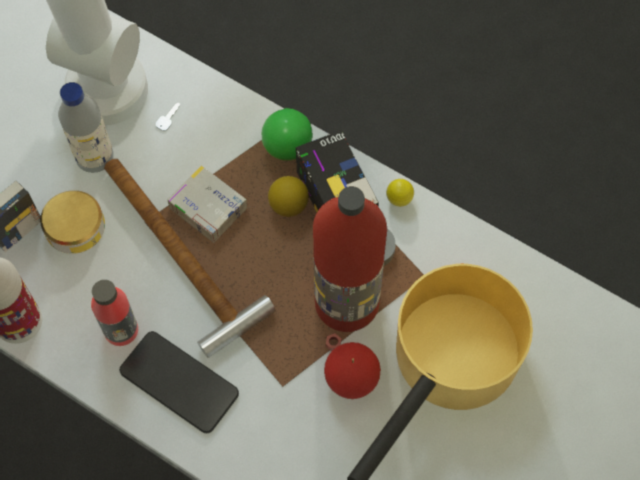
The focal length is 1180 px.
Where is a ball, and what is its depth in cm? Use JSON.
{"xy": [285, 133], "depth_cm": 163.8}
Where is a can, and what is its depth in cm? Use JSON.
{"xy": [72, 221], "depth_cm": 162.2}
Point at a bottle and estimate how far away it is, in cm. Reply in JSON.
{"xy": [348, 260], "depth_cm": 137.5}
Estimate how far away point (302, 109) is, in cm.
270.2
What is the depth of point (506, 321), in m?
1.590
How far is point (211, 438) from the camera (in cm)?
152.8
